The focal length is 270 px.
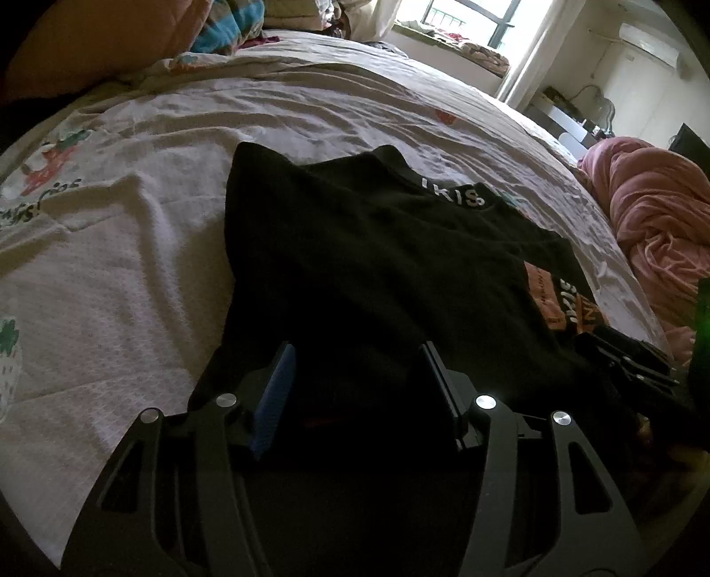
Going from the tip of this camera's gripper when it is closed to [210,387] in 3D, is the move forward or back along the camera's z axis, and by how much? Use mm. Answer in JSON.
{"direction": "back", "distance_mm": 34}

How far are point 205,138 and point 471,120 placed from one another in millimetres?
616

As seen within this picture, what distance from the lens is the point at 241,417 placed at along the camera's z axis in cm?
6.6

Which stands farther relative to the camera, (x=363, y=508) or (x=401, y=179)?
(x=401, y=179)

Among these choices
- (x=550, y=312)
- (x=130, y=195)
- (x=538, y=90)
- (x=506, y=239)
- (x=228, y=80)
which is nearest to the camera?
(x=130, y=195)

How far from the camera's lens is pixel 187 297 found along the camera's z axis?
0.129 m

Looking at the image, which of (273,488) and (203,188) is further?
(203,188)

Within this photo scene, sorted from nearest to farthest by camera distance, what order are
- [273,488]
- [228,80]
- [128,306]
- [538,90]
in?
[273,488] → [128,306] → [228,80] → [538,90]

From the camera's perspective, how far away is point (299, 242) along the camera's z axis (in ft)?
0.448

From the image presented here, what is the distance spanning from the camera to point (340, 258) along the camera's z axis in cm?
13.9

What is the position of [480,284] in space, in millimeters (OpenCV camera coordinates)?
(86, 1, 173)

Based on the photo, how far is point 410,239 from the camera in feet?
0.576

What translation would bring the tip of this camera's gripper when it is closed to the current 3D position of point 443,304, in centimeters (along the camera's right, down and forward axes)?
(5.0, -2.3, 1.8)

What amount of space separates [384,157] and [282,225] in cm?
13.6

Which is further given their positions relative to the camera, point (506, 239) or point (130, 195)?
point (506, 239)

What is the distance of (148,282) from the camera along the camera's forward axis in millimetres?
124

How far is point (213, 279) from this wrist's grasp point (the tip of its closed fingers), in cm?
8.8

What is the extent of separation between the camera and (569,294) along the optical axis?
0.210 m

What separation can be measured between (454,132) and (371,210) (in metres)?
0.330

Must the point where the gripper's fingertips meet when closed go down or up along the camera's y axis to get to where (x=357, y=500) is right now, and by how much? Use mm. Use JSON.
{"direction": "down", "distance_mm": 54}

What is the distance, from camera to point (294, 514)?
0.076 m

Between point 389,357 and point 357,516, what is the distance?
0.073 m

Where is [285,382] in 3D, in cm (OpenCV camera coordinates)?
(-2.5, 3.6, 9.2)

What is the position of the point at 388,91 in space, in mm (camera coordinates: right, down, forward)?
(62, -348, 406)

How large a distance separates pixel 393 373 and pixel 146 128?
31.7 centimetres

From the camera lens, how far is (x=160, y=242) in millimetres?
138

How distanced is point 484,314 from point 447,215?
102mm
